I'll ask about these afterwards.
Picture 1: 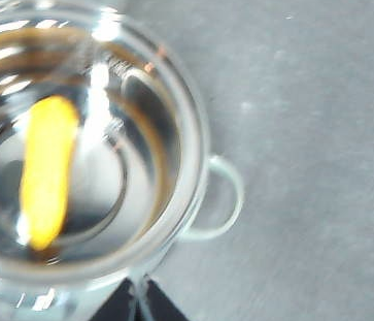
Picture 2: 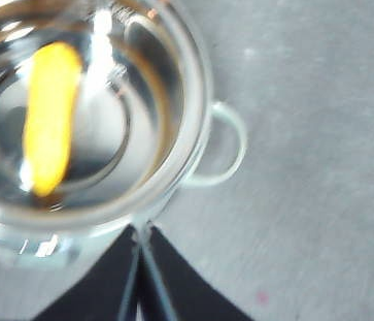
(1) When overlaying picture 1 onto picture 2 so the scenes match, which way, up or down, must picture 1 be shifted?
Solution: up
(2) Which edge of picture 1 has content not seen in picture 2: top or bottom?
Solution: top
